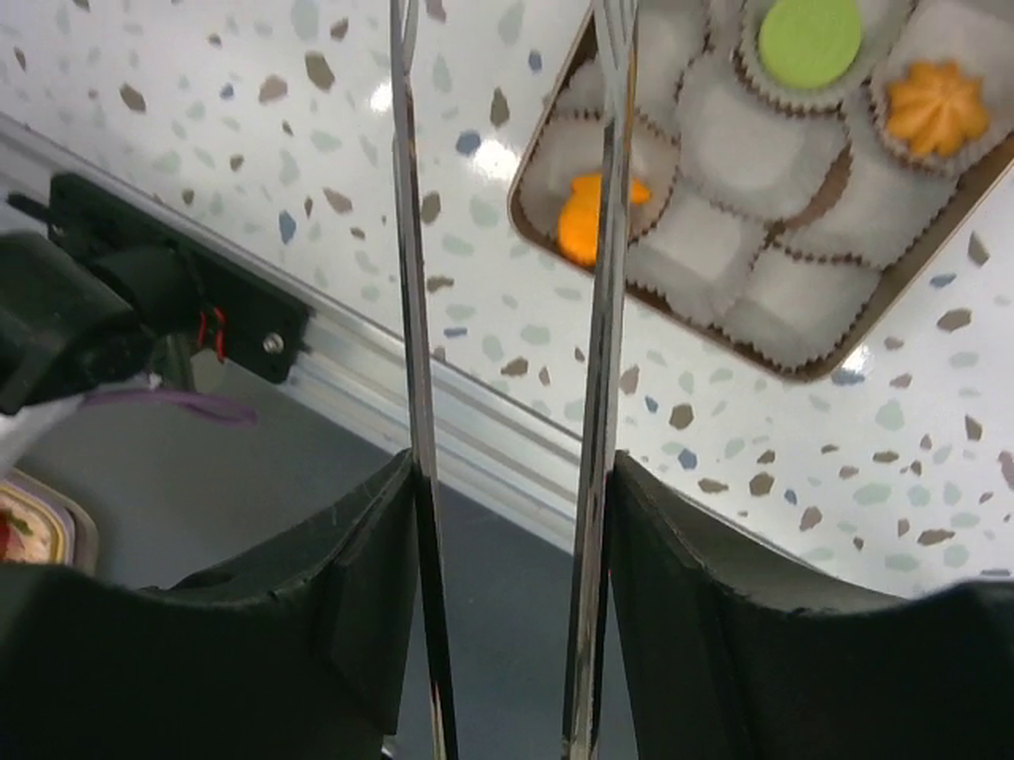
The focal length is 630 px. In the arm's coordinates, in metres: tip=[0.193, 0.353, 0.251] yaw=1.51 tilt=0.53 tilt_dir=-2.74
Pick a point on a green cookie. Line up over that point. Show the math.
Green cookie: pixel (811, 38)
Going straight down, the gripper lands at: (621, 262)
Gap right in the image ≈ 0.081 m
Gap up in the image ≈ 0.111 m
Image right, in the arm's axes = (cos(yaw), sin(yaw)) = (cos(1.51), sin(1.51)) = (0.061, 0.998)
Image up, in the arm's axes = (-sin(yaw), cos(yaw)) = (-0.998, 0.061)
Move = gap right × image right + gap up × image up = 0.081 × (0.061, 0.998) + 0.111 × (-0.998, 0.061) = (-0.106, 0.088) m
New position = tip + move = (0.193, 0.353) + (-0.106, 0.088) = (0.087, 0.441) m
Distance to move = √((-0.106)² + 0.088²) = 0.138 m
Lined up already (within 0.02 m)? 0.138 ≥ 0.02, so no
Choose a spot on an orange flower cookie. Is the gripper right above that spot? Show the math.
Orange flower cookie: pixel (938, 111)
Going straight down, the gripper lands at: (621, 262)
Gap right in the image ≈ 0.137 m
Gap up in the image ≈ 0.080 m
Image right, in the arm's axes = (cos(yaw), sin(yaw)) = (cos(1.51), sin(1.51)) = (0.061, 0.998)
Image up, in the arm's axes = (-sin(yaw), cos(yaw)) = (-0.998, 0.061)
Move = gap right × image right + gap up × image up = 0.137 × (0.061, 0.998) + 0.080 × (-0.998, 0.061) = (-0.071, 0.142) m
New position = tip + move = (0.193, 0.353) + (-0.071, 0.142) = (0.122, 0.495) m
Distance to move = √((-0.071)² + 0.142²) = 0.159 m
Lined up (within 0.02 m)? 0.159 ≥ 0.02, so no
